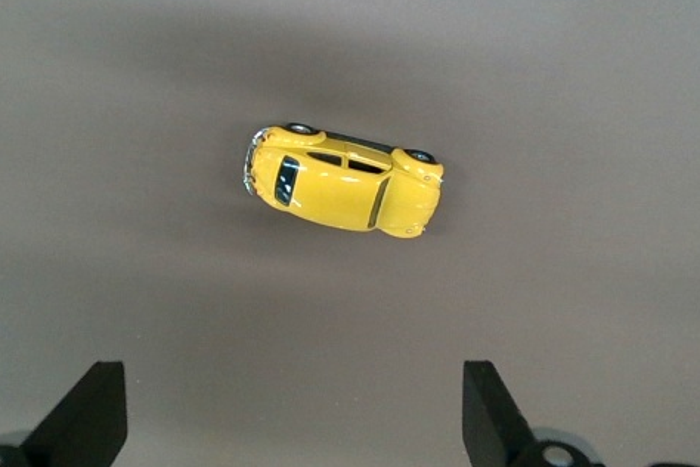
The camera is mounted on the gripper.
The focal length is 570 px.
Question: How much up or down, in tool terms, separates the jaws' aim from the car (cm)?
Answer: In the wrist view, the vertical jog that puts the tool tip in line with the car is 3.8 cm up.

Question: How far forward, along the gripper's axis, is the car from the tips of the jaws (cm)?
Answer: Along the gripper's pointing direction, the car lies ahead of the fingertips by 12.6 cm.

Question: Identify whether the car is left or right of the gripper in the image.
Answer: In this image, the car sits on the gripper's right.

